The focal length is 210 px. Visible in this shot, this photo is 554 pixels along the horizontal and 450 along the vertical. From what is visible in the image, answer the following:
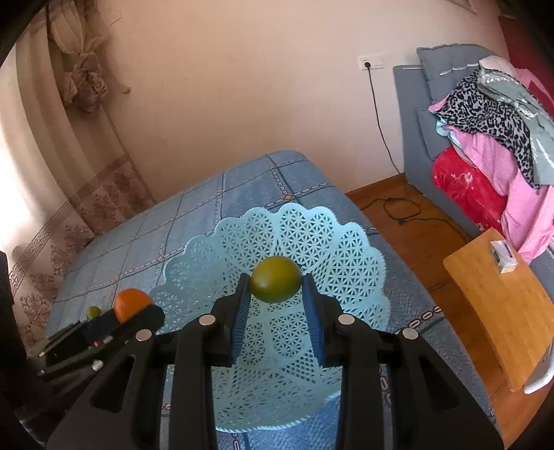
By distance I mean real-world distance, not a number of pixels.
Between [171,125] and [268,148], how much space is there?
0.566 meters

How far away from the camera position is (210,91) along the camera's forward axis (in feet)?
2.994

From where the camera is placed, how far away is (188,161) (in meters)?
1.113

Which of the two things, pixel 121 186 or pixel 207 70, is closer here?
pixel 207 70

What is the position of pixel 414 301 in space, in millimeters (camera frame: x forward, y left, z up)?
(156, -129, -68)

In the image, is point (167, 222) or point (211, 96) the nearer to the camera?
point (167, 222)

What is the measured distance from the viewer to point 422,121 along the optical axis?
0.929 m

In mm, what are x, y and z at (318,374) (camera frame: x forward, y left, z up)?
(122, -31, -103)

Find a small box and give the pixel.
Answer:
[504, 254]

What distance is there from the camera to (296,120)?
3.554 feet

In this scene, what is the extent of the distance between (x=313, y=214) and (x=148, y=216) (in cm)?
49.9

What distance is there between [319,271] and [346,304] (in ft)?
0.171

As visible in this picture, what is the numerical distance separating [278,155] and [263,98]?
0.705 meters

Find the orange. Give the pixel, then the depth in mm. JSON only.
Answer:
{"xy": [131, 303], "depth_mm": 121}

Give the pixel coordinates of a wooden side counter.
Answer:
[502, 312]

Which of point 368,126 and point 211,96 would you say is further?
point 368,126

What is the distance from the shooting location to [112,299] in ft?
0.987

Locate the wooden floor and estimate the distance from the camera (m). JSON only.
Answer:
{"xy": [398, 212], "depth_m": 1.219}

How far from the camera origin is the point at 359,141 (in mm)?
1202

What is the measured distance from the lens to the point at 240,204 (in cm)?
37.2

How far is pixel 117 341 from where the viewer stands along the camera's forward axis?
0.280 feet

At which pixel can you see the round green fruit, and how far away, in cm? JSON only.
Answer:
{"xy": [275, 284], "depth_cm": 11.3}
